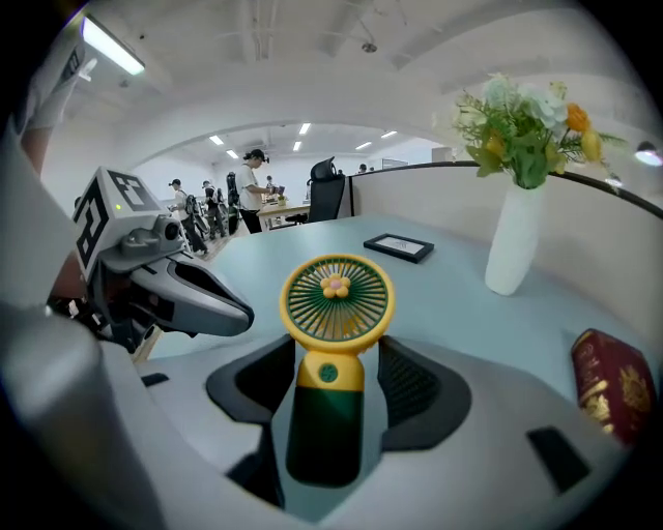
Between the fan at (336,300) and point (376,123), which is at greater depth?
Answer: point (376,123)
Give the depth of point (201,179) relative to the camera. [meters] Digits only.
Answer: 3.599
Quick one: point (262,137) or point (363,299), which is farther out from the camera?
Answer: point (262,137)
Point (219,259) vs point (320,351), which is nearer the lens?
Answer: point (320,351)
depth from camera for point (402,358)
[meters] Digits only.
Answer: 0.065
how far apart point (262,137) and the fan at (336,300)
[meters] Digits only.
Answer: 5.651
